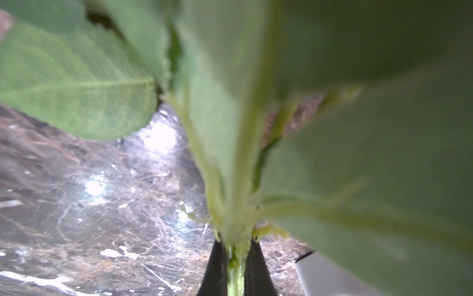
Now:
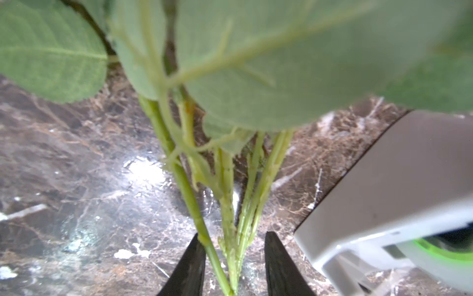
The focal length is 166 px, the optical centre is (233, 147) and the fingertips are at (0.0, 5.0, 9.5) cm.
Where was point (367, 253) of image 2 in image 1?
out of view
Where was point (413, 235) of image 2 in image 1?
out of view
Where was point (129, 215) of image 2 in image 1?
[114, 222]
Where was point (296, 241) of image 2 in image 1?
[296, 269]
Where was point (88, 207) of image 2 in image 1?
[68, 209]
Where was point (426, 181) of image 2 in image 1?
out of view
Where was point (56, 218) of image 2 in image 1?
[34, 215]
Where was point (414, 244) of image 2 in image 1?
out of view
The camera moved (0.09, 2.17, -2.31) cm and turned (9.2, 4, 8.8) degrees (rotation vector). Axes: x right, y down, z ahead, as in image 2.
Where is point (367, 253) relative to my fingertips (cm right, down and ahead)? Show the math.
Same point in image 1: out of view, so can't triangulate
Depth: about 9.9 cm
Right of the camera: about 8.1 cm
Down from the camera: about 6.0 cm
From the fingertips = (right, down, depth) - fingertips = (8.1, 6.0, 9.9) - (0.0, 5.0, 9.5) = (8.1, 1.0, 0.4) cm
If I closed now, would that point be between the fingertips? no
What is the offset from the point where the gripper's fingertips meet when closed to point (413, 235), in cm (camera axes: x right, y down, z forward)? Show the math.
Same point in image 1: out of view, so can't triangulate
Depth: about 8.3 cm
Right of the camera: about 9.0 cm
Down from the camera: about 4.1 cm
From the fingertips = (right, down, depth) - fingertips = (9.0, 4.1, 8.3) - (0.0, 5.0, 9.5) = (9.0, -0.9, -1.2) cm
If I closed now, would that point be between the fingertips? no
